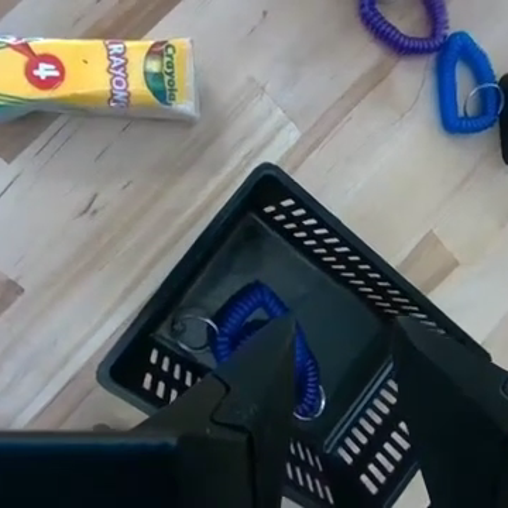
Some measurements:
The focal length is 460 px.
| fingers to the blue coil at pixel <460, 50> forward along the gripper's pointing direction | 19.2 cm |
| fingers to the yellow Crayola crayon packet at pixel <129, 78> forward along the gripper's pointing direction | 11.6 cm |
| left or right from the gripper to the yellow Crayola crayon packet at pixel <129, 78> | left |
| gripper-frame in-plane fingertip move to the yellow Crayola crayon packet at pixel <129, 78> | left by 8.5 cm and up by 6.1 cm |
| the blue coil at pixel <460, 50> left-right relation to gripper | right |
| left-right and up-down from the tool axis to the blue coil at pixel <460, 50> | right by 8.2 cm and up by 7.9 cm |
